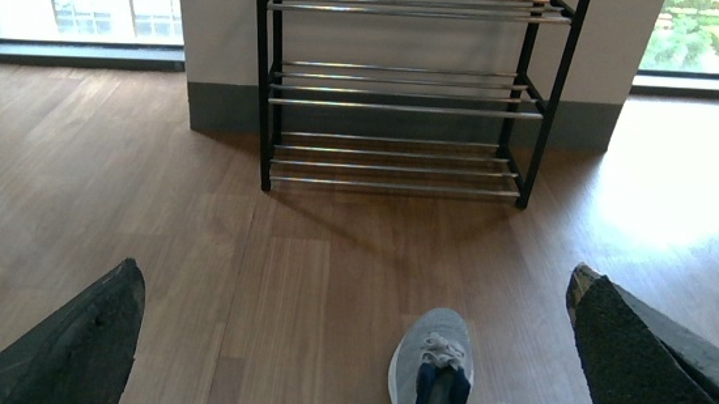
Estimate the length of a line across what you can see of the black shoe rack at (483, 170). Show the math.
Real size ≈ 50.0 cm
Edge pixels: (258, 27), (581, 27)
Size in pixels = 581 − 258 = 323 px
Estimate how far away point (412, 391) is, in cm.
57.0
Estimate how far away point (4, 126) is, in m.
1.188
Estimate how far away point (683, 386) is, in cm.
7.1
